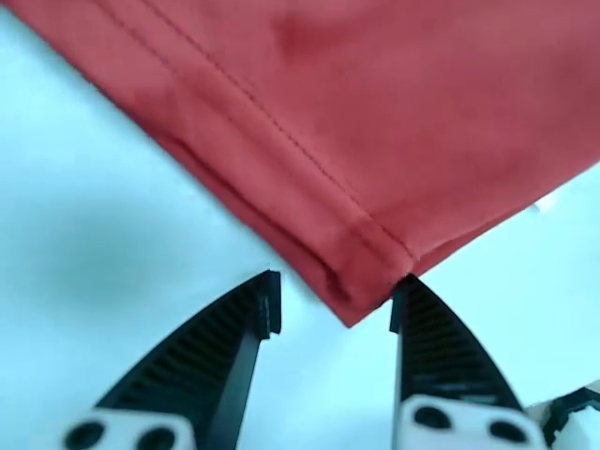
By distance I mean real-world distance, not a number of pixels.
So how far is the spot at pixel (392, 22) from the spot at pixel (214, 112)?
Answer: Somewhere around 0.052 m.
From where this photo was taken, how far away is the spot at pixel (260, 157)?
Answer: About 0.123 m.
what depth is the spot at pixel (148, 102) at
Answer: 0.113 m, roughly.
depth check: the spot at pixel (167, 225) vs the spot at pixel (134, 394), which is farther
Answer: The spot at pixel (167, 225), I'd say.
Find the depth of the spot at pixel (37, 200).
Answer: Approximately 0.121 m.
